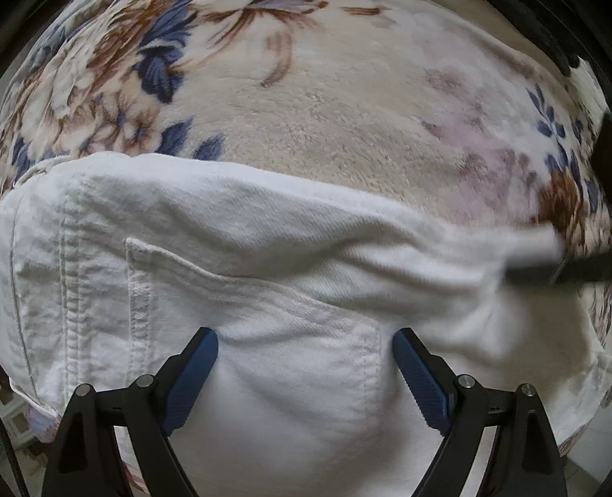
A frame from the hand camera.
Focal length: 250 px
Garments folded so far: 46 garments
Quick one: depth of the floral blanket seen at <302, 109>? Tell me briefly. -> The camera is separated from the floral blanket seen at <302, 109> by 9.8cm.
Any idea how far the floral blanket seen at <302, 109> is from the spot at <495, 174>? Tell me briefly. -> The distance separating the floral blanket seen at <302, 109> and the spot at <495, 174> is roughly 10.8cm.
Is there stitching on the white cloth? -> Yes, there are visible stitched seams on it.
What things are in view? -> A white garment with a stitched pocket, a floral-patterned fabric, and two black gripper fingers with blue pads.
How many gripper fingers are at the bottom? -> There are two gripper fingers.
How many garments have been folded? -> 46 garments
